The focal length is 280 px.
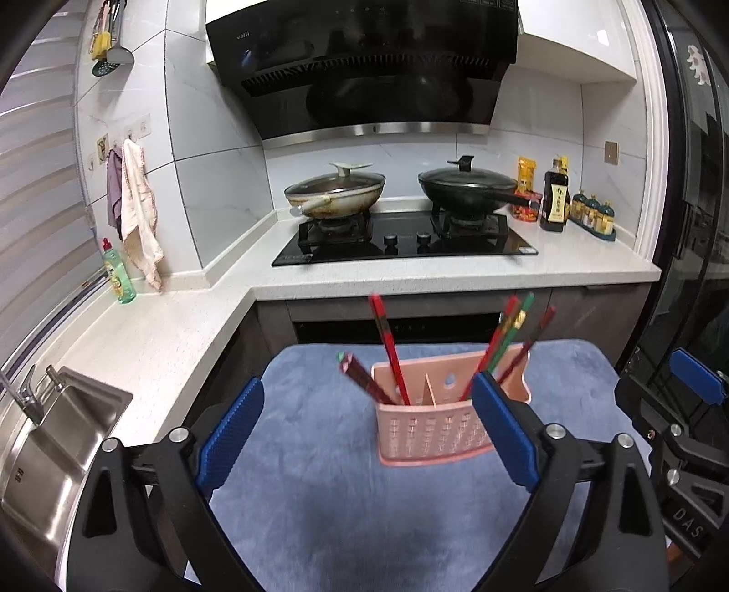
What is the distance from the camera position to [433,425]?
0.863 ft

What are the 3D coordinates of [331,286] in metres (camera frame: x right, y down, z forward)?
(-0.078, -0.020, 0.654)

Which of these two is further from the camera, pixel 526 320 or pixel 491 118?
pixel 491 118

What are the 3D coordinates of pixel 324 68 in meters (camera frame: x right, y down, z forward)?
(-0.128, -0.715, 0.660)

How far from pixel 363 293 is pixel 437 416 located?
431mm

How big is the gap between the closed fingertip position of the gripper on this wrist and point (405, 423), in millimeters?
168

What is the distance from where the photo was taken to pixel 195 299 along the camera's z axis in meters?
0.64

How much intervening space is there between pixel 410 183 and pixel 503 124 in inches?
19.35

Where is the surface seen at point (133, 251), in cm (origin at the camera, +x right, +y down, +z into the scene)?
(-64.1, -12.1, 57.3)

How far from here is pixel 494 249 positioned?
716 millimetres

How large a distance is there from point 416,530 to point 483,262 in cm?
61.1

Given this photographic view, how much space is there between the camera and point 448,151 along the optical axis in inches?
38.92

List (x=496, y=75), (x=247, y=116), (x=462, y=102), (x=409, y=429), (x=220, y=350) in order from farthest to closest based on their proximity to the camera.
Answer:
(x=247, y=116) → (x=462, y=102) → (x=496, y=75) → (x=220, y=350) → (x=409, y=429)

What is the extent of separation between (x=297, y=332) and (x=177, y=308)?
0.34 metres

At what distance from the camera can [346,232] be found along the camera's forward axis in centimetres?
87.2

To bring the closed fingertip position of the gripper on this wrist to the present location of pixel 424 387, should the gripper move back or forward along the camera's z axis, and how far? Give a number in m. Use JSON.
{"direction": "forward", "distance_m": 0.185}

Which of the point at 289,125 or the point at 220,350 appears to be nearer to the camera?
the point at 220,350

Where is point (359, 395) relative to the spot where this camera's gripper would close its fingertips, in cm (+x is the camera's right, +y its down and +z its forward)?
(-0.9, 12.7, 30.4)

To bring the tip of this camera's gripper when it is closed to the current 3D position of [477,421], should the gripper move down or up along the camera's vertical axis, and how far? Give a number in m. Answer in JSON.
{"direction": "down", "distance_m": 0.103}

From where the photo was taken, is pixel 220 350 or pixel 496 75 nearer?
pixel 220 350

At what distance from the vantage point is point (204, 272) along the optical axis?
2.159 feet

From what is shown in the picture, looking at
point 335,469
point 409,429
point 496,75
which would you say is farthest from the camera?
point 496,75

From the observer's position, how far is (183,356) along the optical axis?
1.482 feet

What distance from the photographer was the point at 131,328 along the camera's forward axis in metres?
0.55

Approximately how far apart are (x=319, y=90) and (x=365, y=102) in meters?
0.17

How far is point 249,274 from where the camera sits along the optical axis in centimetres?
72.7

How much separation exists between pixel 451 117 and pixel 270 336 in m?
0.96
